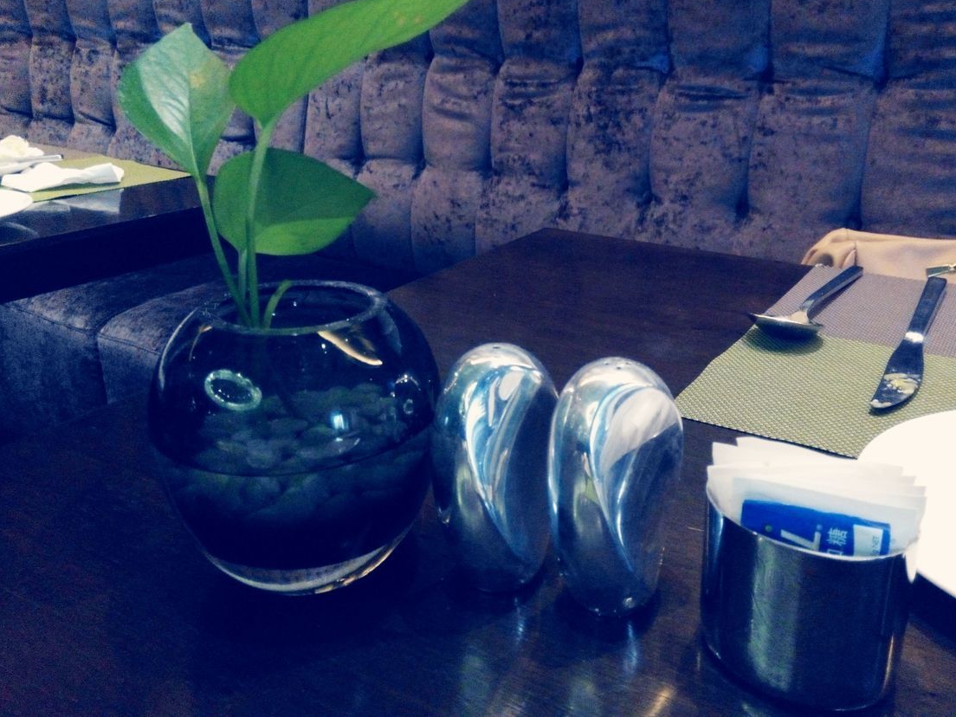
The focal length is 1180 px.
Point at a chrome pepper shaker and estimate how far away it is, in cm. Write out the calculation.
Pixel: (613, 482)
Endpoints: (606, 613), (619, 358)
Size in the image = sqrt((619 - 606)^2 + (613 - 358)^2) = 255 px
Real size: about 8.9 cm
Distance = focal length * real size / size in the image = 1180 * 8.9 / 255 = 41.2 cm
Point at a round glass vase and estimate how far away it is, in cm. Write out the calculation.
Pixel: (297, 435)
Endpoints: (263, 587), (330, 283)
Size in the image = sqrt((330 - 263)^2 + (587 - 283)^2) = 311 px
Real size: about 10.9 cm
Distance = focal length * real size / size in the image = 1180 * 10.9 / 311 = 41.4 cm
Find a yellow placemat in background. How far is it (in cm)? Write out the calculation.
Pixel: (128, 178)
Endpoints: (32, 192), (186, 172)
Size in the image = sqrt((186 - 32)^2 + (192 - 172)^2) = 155 px
Real size: about 16.6 cm
Distance = focal length * real size / size in the image = 1180 * 16.6 / 155 = 126.4 cm
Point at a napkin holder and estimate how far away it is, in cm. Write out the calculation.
Pixel: (801, 616)
Endpoints: (701, 570), (896, 661)
Size in the image = sqrt((896 - 701)^2 + (661 - 570)^2) = 215 px
Real size: about 6.8 cm
Distance = focal length * real size / size in the image = 1180 * 6.8 / 215 = 37.3 cm
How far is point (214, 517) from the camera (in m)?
0.411
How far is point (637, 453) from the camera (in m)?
0.406
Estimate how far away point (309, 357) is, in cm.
40.6
